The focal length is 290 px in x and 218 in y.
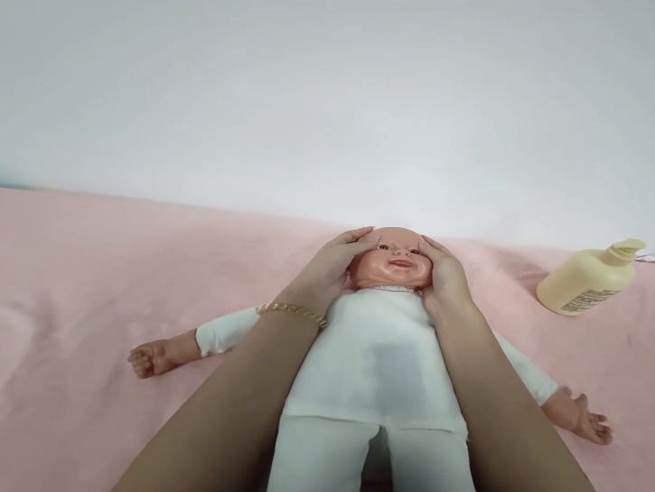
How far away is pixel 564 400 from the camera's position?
248 millimetres

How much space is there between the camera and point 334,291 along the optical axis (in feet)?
1.067

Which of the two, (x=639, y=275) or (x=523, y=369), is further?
(x=639, y=275)

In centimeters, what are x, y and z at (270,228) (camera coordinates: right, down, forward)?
(-9.2, -4.2, 52.7)

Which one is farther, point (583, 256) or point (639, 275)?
point (639, 275)

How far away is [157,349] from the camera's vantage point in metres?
0.332

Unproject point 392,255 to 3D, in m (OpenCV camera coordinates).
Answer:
(0.077, 0.015, 0.329)

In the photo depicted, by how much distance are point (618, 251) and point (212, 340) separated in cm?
45.8

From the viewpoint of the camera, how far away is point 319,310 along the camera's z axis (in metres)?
0.310

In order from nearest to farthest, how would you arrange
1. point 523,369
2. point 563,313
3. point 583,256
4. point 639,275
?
point 523,369, point 583,256, point 563,313, point 639,275

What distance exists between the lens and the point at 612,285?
0.286 metres

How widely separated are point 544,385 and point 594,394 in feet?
0.291

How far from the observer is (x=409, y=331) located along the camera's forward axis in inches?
11.26

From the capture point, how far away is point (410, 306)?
1.017ft

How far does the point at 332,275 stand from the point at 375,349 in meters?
0.101

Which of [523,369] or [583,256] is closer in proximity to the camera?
[523,369]

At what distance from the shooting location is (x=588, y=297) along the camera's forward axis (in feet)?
1.023

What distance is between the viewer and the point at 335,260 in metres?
0.315

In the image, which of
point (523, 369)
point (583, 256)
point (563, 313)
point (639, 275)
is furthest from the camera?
point (639, 275)

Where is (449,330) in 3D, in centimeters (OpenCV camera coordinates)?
(12.3, 11.3, 27.9)

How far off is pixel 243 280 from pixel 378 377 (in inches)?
9.99

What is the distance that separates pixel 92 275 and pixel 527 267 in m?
0.627

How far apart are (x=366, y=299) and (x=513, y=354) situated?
0.576 feet
